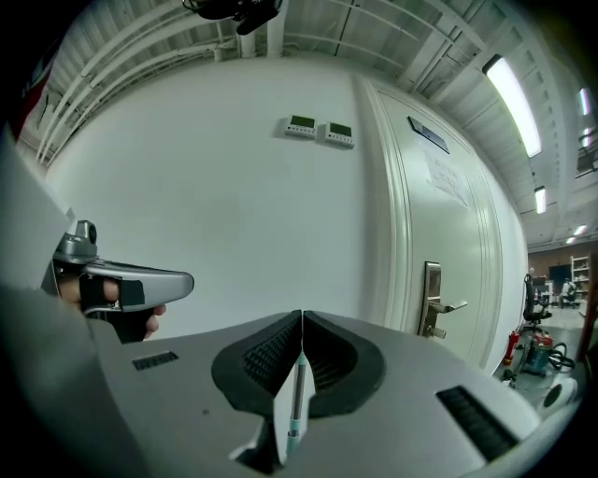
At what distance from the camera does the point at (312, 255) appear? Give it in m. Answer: 0.291 m
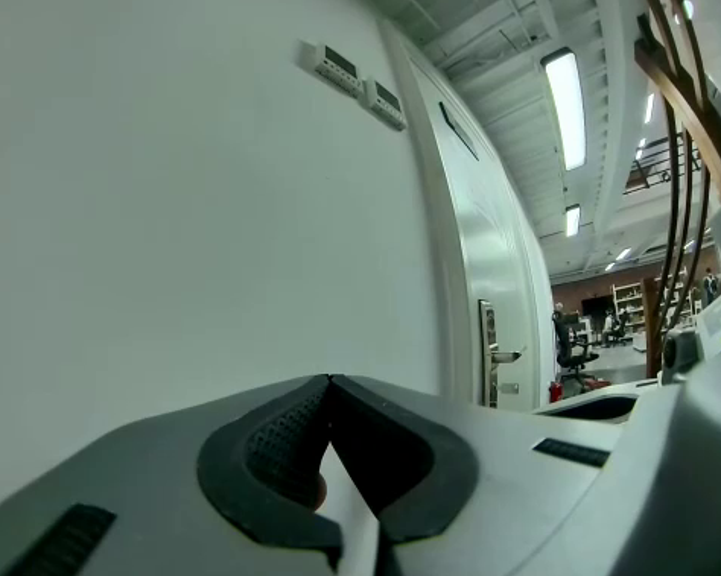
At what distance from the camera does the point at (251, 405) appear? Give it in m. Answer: 0.078 m
